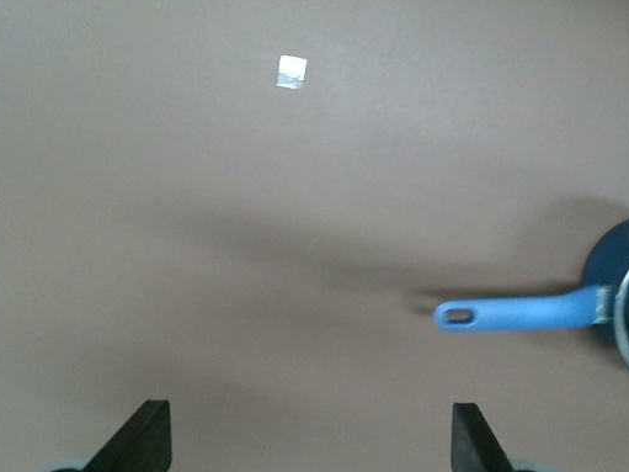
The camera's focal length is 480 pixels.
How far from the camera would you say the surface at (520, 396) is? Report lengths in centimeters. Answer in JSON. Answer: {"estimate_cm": 53.2}
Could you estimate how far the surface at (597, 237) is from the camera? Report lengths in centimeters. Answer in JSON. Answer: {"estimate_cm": 49.4}
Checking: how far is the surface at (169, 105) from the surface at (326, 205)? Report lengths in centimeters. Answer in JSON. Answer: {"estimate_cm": 19.2}
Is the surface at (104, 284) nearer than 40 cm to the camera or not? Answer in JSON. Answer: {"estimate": false}
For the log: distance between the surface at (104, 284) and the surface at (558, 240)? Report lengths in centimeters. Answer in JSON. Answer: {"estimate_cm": 49.8}
